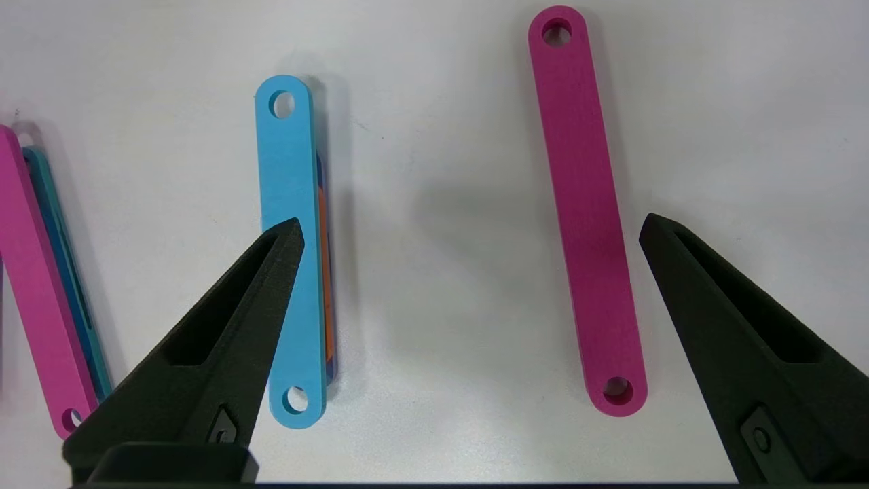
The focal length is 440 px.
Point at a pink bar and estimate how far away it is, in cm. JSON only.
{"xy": [605, 316], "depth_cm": 13.3}
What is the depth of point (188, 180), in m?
0.169
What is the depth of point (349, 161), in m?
0.157
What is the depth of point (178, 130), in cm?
16.9
